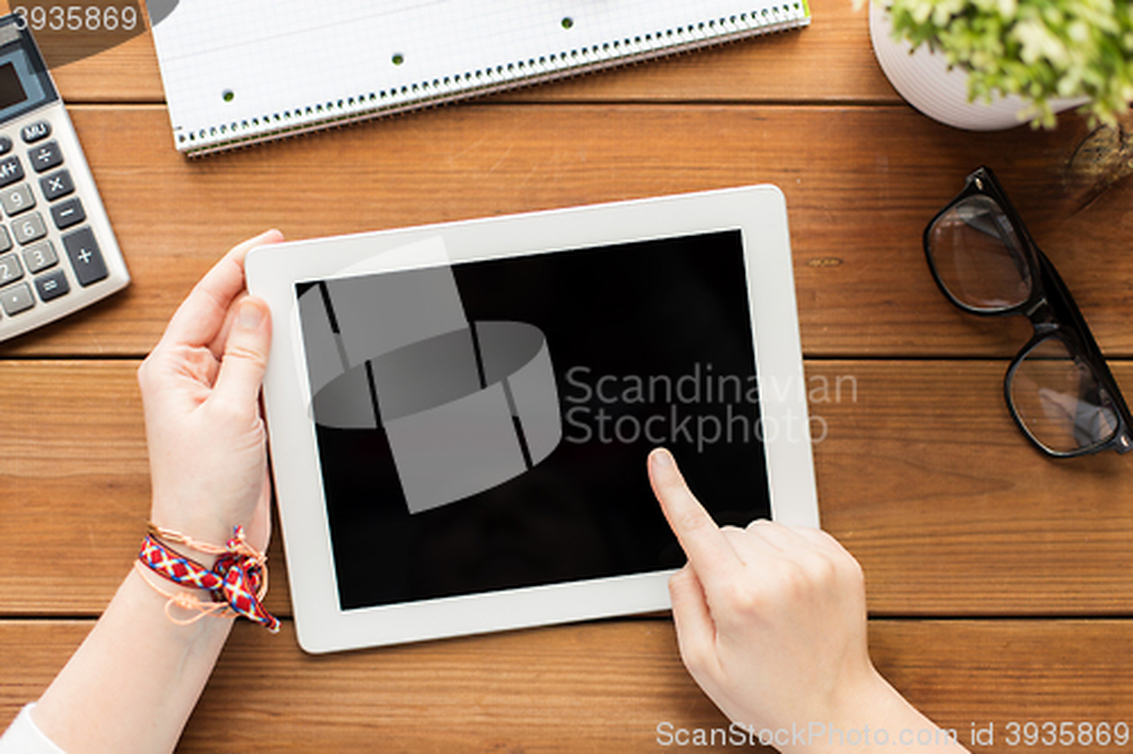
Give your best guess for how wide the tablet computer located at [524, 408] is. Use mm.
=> ~245 mm
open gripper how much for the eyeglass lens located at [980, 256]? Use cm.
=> ~5.4 cm
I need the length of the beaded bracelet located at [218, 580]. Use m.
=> ~0.068 m
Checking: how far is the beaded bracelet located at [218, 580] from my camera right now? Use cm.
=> ~36.9 cm
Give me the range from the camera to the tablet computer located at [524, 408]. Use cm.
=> ~37.7 cm
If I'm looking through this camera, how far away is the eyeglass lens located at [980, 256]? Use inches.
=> ~15.7 in
